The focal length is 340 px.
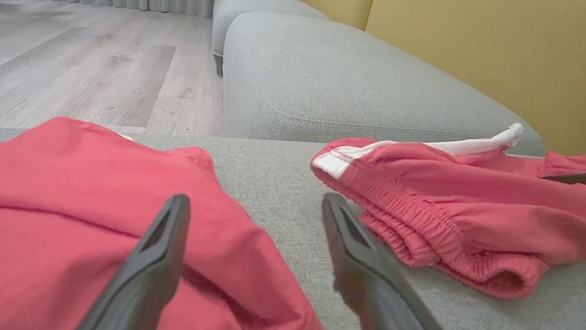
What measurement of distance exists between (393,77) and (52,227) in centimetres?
68.9

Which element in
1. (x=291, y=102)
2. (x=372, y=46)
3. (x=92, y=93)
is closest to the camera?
(x=291, y=102)

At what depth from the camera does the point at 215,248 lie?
0.129m

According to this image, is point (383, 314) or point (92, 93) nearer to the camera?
point (383, 314)

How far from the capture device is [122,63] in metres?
1.631

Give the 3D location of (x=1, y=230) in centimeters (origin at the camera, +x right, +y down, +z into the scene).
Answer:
(-9.9, 2.2, 10.2)

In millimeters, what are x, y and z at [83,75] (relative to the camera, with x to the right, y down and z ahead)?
(-919, -395, 1393)

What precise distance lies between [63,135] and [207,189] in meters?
0.082

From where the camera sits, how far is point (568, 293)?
216 millimetres

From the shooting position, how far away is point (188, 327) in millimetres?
110

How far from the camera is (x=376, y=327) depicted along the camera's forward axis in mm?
69

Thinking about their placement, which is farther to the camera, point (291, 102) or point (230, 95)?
point (230, 95)

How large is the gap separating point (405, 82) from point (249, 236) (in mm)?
624

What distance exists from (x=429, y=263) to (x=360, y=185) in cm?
5.9

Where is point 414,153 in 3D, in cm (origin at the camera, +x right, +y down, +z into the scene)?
(7.5, -0.7, 22.1)

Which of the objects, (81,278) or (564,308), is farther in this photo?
(564,308)

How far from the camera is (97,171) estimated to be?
0.143 m

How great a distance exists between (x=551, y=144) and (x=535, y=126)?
5.0 centimetres

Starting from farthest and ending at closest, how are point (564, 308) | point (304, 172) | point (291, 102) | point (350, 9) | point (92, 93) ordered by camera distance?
point (350, 9) → point (92, 93) → point (291, 102) → point (304, 172) → point (564, 308)

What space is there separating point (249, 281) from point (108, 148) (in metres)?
0.103

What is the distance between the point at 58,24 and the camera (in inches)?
82.84

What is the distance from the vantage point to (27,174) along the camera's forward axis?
12.9 centimetres

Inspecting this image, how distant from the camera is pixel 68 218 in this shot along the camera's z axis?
0.112 metres
